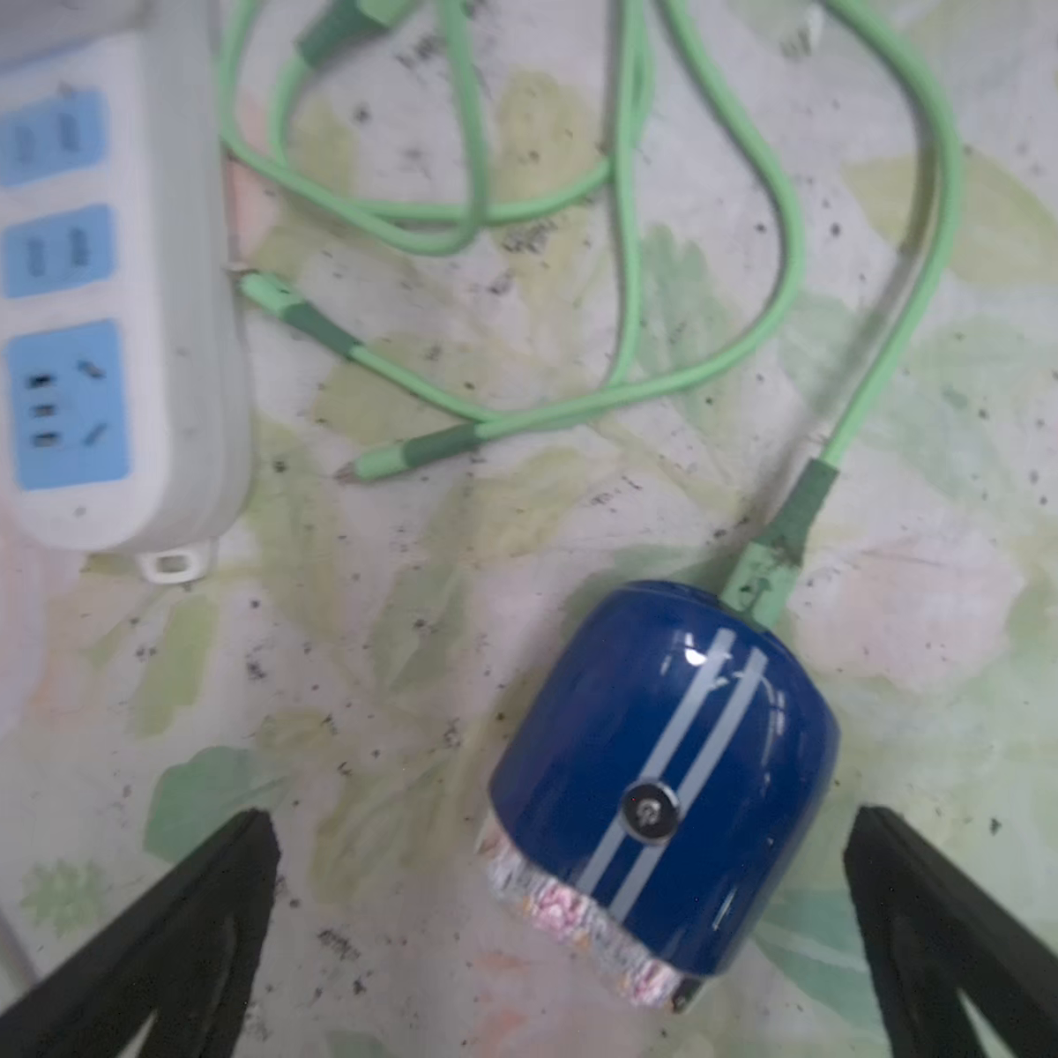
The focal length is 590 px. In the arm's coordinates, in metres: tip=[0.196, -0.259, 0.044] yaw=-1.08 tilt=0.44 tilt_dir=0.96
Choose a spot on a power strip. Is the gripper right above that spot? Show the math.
Power strip: at (105, 302)
Where the gripper would land: (583, 804)
Offset right in the picture ≈ -0.109 m
Offset up in the picture ≈ 0.091 m
Picture right, in the arm's axes = (cos(yaw), sin(yaw)) = (cos(-1.08), sin(-1.08)) = (0.471, -0.882)
Picture up, in the arm's axes = (-sin(yaw), cos(yaw)) = (0.882, 0.471)
Move = offset right × picture right + offset up × picture up = -0.109 × (0.471, -0.882) + 0.091 × (0.882, 0.471) = (0.029, 0.139) m
Target = tip + move = (0.196, -0.259) + (0.029, 0.139) = (0.225, -0.120) m
Length of the move = √(0.029² + 0.139²) = 0.142 m
Lined up (within 0.02 m)? 0.142 ≥ 0.02, so no
